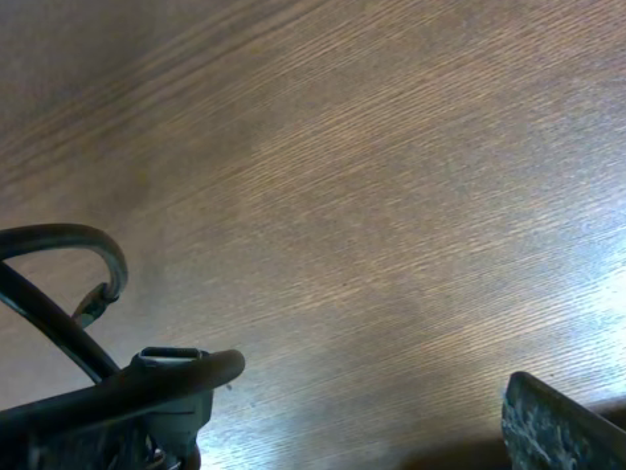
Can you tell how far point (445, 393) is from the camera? 288 mm
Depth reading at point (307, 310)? 306 mm
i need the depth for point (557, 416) 71 mm
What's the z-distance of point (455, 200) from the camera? 266 mm
